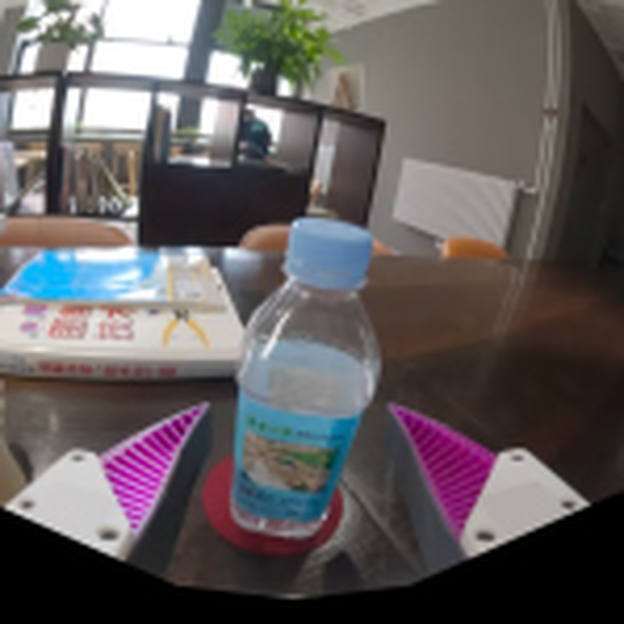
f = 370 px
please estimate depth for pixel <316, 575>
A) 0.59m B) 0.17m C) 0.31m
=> B
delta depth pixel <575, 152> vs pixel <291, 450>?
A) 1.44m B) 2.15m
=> B
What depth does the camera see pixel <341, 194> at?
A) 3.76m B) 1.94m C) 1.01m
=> B
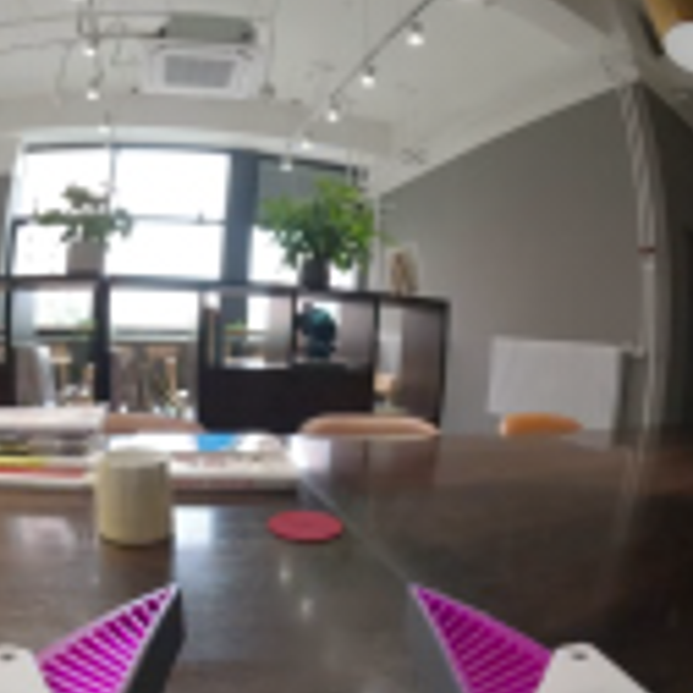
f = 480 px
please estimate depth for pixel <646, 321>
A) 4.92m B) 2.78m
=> B
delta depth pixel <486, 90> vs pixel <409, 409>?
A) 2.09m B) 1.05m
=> A
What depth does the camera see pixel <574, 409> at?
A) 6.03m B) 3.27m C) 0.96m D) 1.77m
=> B
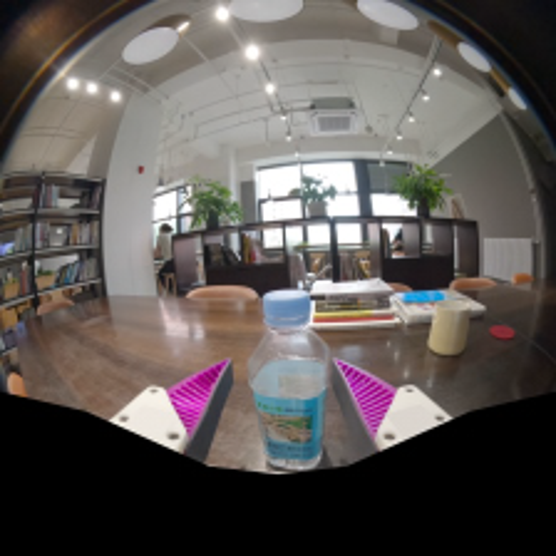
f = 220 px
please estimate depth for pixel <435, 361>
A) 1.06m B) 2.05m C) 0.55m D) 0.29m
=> D
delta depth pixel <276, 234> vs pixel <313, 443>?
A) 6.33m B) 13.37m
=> A
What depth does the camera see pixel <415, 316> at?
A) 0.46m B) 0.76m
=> A
